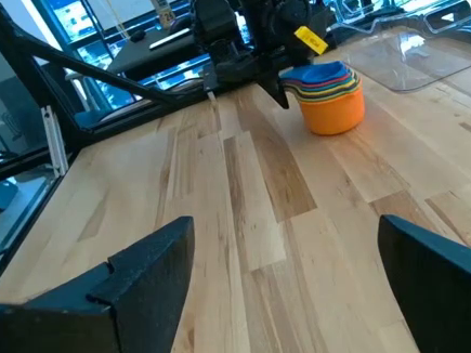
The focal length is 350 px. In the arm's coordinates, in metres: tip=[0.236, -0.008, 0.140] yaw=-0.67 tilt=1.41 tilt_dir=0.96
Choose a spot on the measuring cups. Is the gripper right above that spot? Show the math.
Measuring cups: pixel (329, 96)
Spot straight below the gripper: below the image
Error right in the image: about 0.051 m
Error up in the image: about 0.322 m
Image right, in the arm's axes = (cos(yaw), sin(yaw)) = (cos(-0.67), sin(-0.67)) = (0.784, -0.621)
Image up, in the arm's axes = (-sin(yaw), cos(yaw)) = (0.621, 0.784)
Move = error right * image right + error up * image up = 0.051 * (0.784, -0.621) + 0.322 * (0.621, 0.784) = (0.240, 0.221) m
Goal = tip + move = (0.236, -0.008) + (0.240, 0.221) = (0.476, 0.213) m
Distance to move = sqrt(0.240^2 + 0.221^2) = 0.326 m
Lined up (within 0.02 m)? 0.326 >= 0.02, so no
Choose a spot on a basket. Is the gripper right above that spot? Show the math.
Basket: pixel (413, 34)
Spot straight below the gripper: below the image
Error right in the image: about 0.178 m
Error up in the image: about 0.389 m
Image right, in the arm's axes = (cos(yaw), sin(yaw)) = (cos(-0.67), sin(-0.67)) = (0.784, -0.621)
Image up, in the arm's axes = (-sin(yaw), cos(yaw)) = (0.621, 0.784)
Move = error right * image right + error up * image up = 0.178 * (0.784, -0.621) + 0.389 * (0.621, 0.784) = (0.381, 0.194) m
Goal = tip + move = (0.236, -0.008) + (0.381, 0.194) = (0.617, 0.186) m
Distance to move = sqrt(0.381^2 + 0.194^2) = 0.428 m
Lined up (within 0.02 m)? 0.428 >= 0.02, so no
